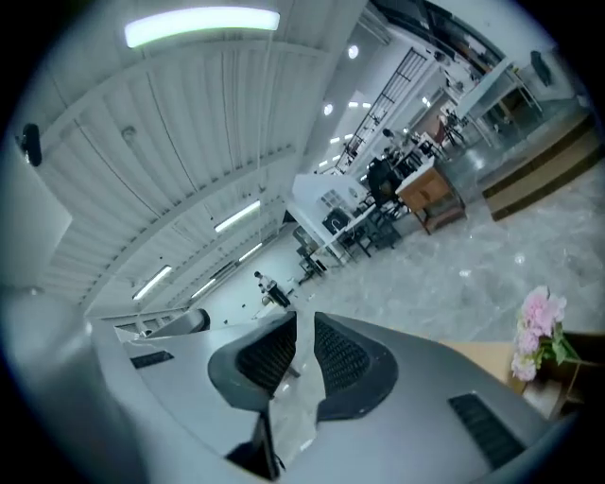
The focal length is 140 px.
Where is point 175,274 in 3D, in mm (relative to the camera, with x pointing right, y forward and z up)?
(-3443, 2970, -830)

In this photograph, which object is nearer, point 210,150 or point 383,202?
point 210,150

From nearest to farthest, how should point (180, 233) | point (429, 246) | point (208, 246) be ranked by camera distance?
point (429, 246), point (180, 233), point (208, 246)

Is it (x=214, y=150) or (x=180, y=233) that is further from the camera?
(x=180, y=233)

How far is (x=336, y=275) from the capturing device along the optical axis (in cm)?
361.3

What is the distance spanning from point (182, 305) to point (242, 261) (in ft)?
9.43

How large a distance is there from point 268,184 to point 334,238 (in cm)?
211.2

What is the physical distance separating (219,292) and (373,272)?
486.0cm

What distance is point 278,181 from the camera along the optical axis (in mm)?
3601

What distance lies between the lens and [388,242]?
95.10 inches

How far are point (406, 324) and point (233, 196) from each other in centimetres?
341.5

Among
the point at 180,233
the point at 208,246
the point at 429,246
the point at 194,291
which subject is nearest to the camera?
the point at 429,246

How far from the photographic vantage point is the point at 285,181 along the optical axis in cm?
372.7

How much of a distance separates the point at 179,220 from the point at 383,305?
11.020ft

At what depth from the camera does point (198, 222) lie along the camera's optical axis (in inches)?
99.73

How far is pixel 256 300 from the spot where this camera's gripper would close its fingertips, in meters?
4.97

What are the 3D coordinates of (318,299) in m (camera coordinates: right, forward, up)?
(0.304, 3.192, -1.304)

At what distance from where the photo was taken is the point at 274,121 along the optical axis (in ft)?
6.22

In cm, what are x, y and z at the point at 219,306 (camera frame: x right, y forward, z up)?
(-296.2, 428.7, -220.3)

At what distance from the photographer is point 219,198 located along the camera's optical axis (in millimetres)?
2508

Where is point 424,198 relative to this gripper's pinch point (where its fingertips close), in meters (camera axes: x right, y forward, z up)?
(1.452, 1.274, 0.601)

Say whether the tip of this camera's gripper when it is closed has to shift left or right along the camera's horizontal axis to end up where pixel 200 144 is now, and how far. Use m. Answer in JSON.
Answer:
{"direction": "left", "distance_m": 1.328}

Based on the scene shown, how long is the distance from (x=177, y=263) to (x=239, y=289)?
220.1 centimetres

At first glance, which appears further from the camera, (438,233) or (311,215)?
(311,215)

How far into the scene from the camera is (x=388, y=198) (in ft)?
7.98

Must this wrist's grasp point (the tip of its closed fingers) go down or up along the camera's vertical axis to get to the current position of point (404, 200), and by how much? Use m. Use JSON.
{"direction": "up", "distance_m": 0.610}

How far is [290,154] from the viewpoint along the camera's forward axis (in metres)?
2.70
